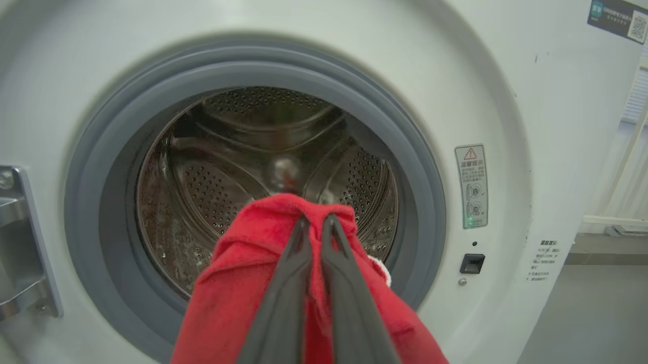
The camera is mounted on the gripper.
Looking at this photo, would you say the grey seal at (420,167) is nearer to the camera than point (276,33)? Answer: no
Along the viewing direction, how far away is point (415,176)? In millimetres, please. No need to be exact. Just the number. Answer: 202
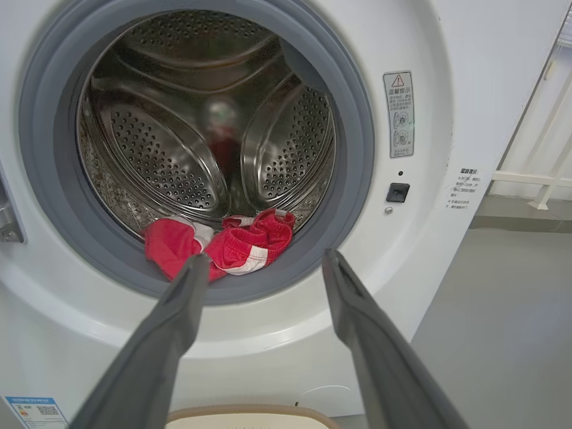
Looking at this photo, would you say the clothes at (220,244) is nearer to the camera than point (4,200)? Answer: no
Along the viewing direction, how far away is the grey seal at (47,179)? In millimetres, please. No need to be exact. Just the number. Answer: 240
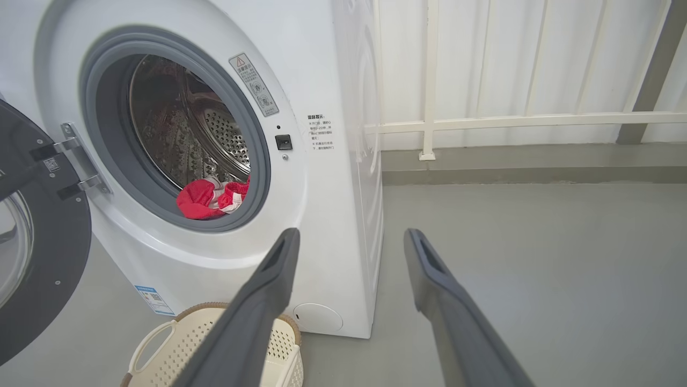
Looking at this photo, would you say the white railing at (510,121) is nearer to the camera than point (514,227)? Answer: no
Along the viewing direction, how far away is point (238,35)? In millimetres, please. No need to be exact. Just the number. Answer: 297
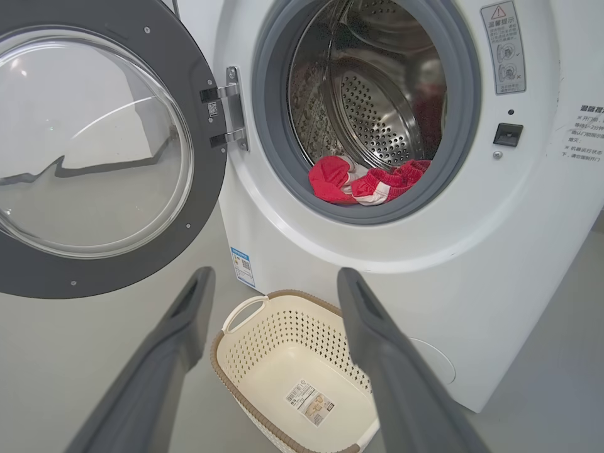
Looking at this photo, would you say point (548,139) is nearer to the camera than the washing machine door at (53,277)? Answer: yes
Along the viewing direction, how far away is point (582,134)? In millimetres, please. No need to be exact. Just the number. Answer: 271
